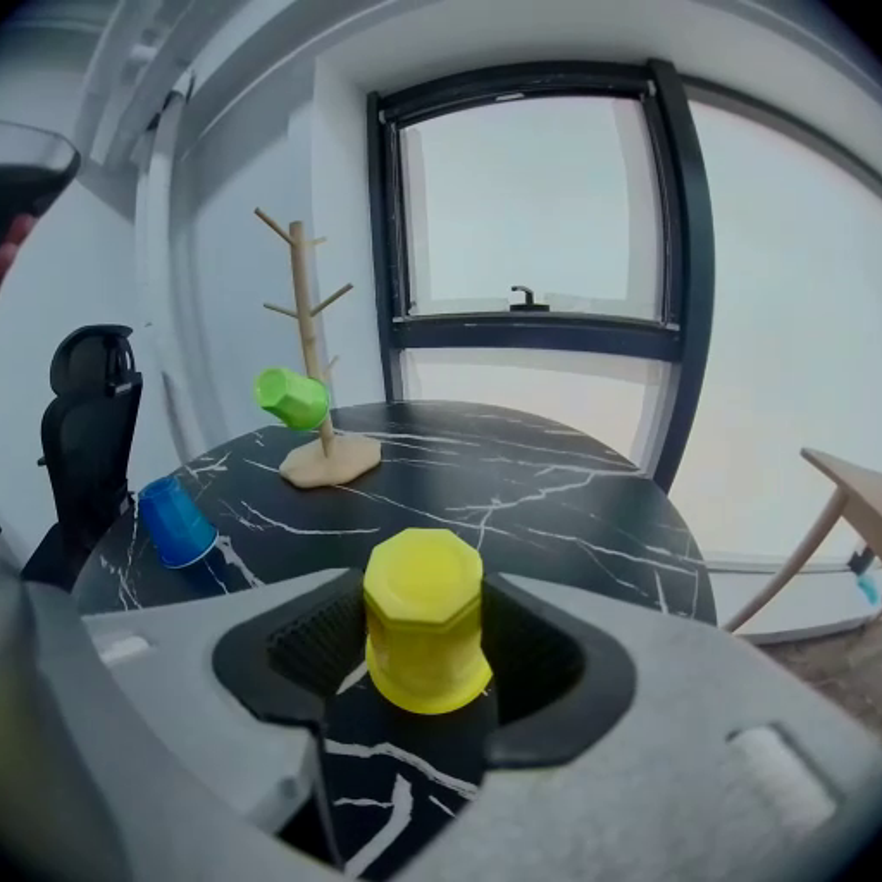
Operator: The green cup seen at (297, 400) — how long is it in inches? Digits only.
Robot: 3.6
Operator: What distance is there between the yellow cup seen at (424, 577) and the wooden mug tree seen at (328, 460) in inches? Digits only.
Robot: 12.2
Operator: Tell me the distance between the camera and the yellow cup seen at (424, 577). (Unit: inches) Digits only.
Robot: 3.8
